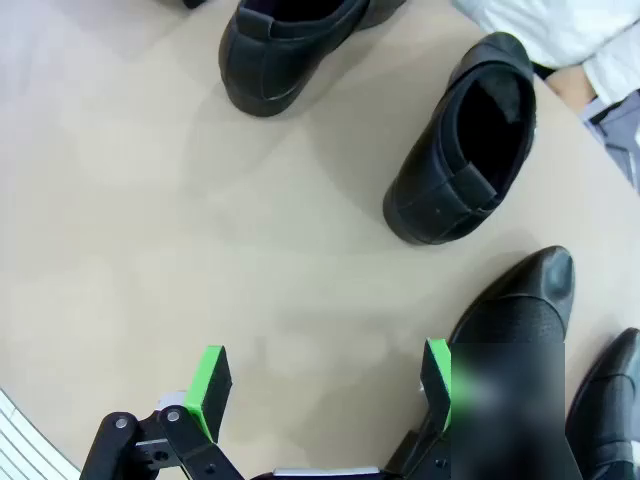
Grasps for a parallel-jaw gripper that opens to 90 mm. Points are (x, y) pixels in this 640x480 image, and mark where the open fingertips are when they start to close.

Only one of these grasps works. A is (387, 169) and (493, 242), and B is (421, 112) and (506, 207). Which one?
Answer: B

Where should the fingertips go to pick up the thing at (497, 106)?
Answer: [[442, 80], [534, 154]]

